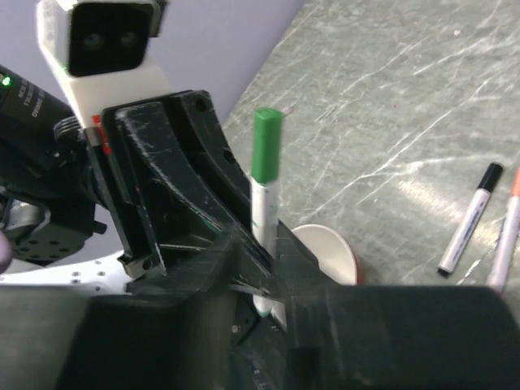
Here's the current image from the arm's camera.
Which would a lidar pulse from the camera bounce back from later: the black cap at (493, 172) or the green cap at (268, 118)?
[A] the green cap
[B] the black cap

B

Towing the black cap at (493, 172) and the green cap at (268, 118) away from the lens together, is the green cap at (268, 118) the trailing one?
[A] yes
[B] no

A

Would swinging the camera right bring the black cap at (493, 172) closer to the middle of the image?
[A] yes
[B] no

A

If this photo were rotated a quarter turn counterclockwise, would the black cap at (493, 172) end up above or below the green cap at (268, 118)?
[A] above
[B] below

A

